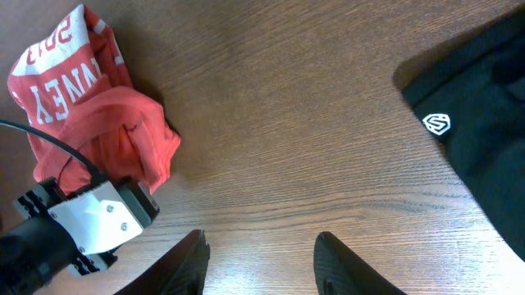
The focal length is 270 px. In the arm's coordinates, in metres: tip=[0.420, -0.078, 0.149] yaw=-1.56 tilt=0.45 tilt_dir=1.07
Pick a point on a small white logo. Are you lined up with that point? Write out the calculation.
Small white logo: at (436, 121)
Going straight down, the gripper lands at: (329, 151)
Gap right in the picture: about 0.075 m
Gap up in the picture: about 0.032 m
Picture right, in the arm's axes = (cos(yaw), sin(yaw)) = (cos(-1.56), sin(-1.56)) = (0.011, -1.000)
Picture up, in the arm's axes = (-sin(yaw), cos(yaw)) = (1.000, 0.011)
Move = gap right * picture right + gap up * picture up = 0.075 * (0.011, -1.000) + 0.032 * (1.000, 0.011) = (0.033, -0.075) m
Target = tip + move = (0.420, -0.078) + (0.033, -0.075) = (0.453, -0.153) m
Length of the move = sqrt(0.033^2 + (-0.075)^2) = 0.082 m
Lined up (within 0.02 m)? 0.082 >= 0.02, so no
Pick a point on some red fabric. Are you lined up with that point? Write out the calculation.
Red fabric: at (70, 85)
Going straight down, the gripper lands at: (329, 151)
Gap right in the picture: about -0.269 m
Gap up in the picture: about 0.057 m
Picture right, in the arm's axes = (cos(yaw), sin(yaw)) = (cos(-1.56), sin(-1.56)) = (0.011, -1.000)
Picture up, in the arm's axes = (-sin(yaw), cos(yaw)) = (1.000, 0.011)
Move = gap right * picture right + gap up * picture up = -0.269 * (0.011, -1.000) + 0.057 * (1.000, 0.011) = (0.054, 0.270) m
Target = tip + move = (0.420, -0.078) + (0.054, 0.270) = (0.474, 0.192) m
Length of the move = sqrt(0.054^2 + 0.270^2) = 0.275 m
Lined up (within 0.02 m)? 0.275 >= 0.02, so no
